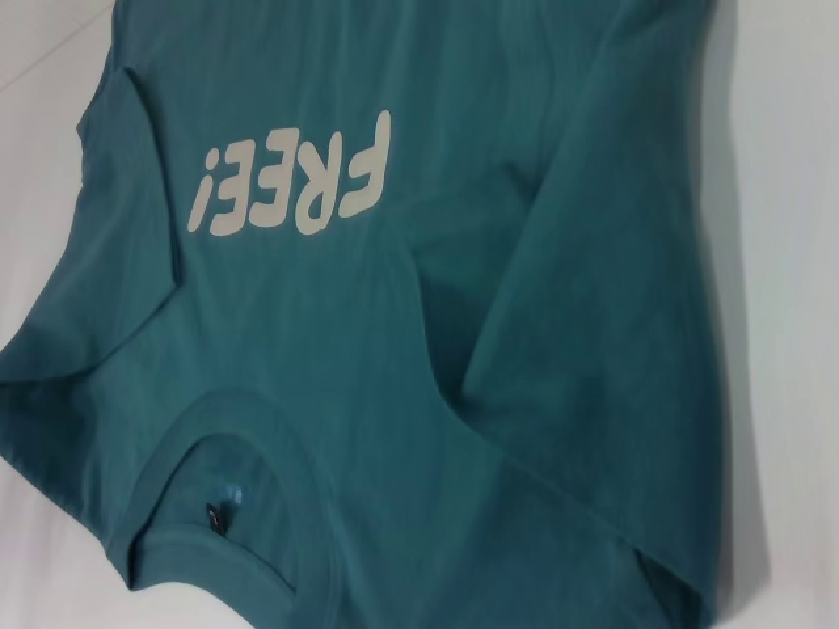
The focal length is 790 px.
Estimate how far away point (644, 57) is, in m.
0.265
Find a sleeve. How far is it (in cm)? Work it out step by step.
Position in the image: (593, 380)
Edges: (489, 313), (708, 313)
Span in the image = 708 - 489 = 219 px
Real span: about 7.9 cm
Depth = focal length * real span / span in the image = 790 * 7.9 / 219 = 28.5 cm
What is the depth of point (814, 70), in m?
0.240
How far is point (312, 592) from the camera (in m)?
0.349
